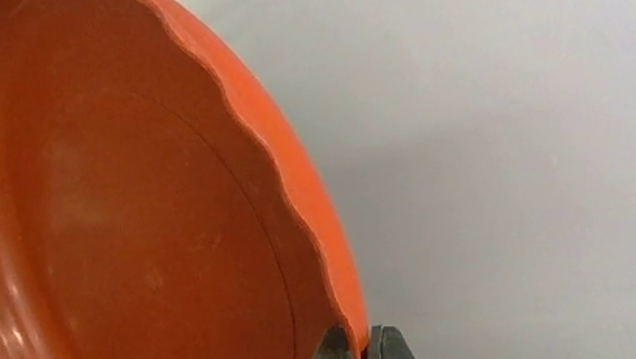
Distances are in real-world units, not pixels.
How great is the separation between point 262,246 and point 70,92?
0.221 ft

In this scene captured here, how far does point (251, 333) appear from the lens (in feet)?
0.542

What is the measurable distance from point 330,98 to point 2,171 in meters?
0.194

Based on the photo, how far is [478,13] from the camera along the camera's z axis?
0.957 feet

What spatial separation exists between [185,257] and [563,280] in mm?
172

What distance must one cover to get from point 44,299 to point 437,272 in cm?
18.5

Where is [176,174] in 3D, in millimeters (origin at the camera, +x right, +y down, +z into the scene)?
(-34, -1, 170)

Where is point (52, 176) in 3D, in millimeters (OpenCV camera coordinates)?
(-74, 0, 197)

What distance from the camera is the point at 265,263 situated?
0.521 ft

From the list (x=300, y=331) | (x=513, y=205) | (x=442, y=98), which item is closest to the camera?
(x=300, y=331)

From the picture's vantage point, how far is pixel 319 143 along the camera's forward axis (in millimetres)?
378

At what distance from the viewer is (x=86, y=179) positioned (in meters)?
0.190

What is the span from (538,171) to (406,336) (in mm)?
120

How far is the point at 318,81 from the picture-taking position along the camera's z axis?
0.373 meters

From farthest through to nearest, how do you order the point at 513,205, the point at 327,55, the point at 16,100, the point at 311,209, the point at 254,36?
the point at 254,36 > the point at 327,55 > the point at 513,205 > the point at 16,100 > the point at 311,209

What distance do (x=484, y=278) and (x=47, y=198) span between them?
0.630 ft

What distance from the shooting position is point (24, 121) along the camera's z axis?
19.4 cm

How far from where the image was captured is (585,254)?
26.7cm

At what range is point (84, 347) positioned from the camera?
20.4 centimetres

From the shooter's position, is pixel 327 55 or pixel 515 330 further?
pixel 327 55

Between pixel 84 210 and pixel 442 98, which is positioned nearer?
pixel 84 210

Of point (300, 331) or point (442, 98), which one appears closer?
point (300, 331)

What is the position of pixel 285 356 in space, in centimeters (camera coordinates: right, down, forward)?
(-0.8, 4.2, 15.9)
